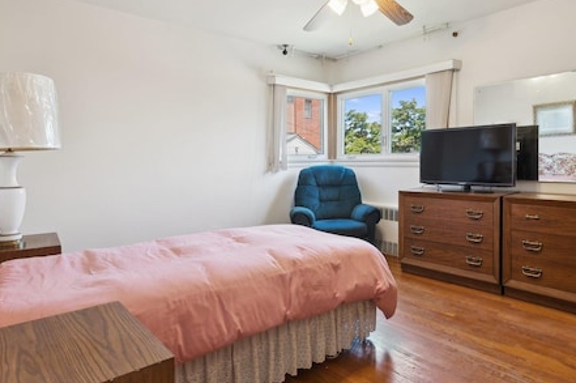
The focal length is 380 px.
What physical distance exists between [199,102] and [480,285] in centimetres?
316

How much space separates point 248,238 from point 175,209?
1733 mm

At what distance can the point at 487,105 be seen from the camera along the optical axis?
11.2 feet

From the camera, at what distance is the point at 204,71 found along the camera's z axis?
12.9 feet

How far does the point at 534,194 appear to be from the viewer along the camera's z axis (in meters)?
3.10

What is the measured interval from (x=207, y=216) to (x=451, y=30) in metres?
3.13

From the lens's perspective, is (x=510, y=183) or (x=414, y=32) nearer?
(x=510, y=183)

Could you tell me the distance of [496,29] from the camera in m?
3.32

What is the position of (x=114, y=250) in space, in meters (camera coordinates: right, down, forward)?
(-0.92, 0.31, 2.12)

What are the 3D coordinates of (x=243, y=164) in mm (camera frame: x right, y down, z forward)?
(-479, -310, 4268)

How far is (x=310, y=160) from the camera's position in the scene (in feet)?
16.0

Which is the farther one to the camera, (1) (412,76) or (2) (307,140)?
(2) (307,140)

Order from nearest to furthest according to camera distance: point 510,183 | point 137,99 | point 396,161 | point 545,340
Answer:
point 545,340, point 510,183, point 137,99, point 396,161

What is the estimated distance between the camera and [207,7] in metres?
3.30

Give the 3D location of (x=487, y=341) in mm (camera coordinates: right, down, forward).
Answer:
(1236, 924, 2268)

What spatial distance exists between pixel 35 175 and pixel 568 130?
169 inches

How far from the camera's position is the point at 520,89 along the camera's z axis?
10.4 ft

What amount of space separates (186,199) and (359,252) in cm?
227

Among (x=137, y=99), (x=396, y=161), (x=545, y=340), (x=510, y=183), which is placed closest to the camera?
(x=545, y=340)

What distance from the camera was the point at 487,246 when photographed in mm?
3034

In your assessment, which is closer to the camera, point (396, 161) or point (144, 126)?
point (144, 126)

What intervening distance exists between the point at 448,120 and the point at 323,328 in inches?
103

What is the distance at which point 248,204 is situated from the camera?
4317mm
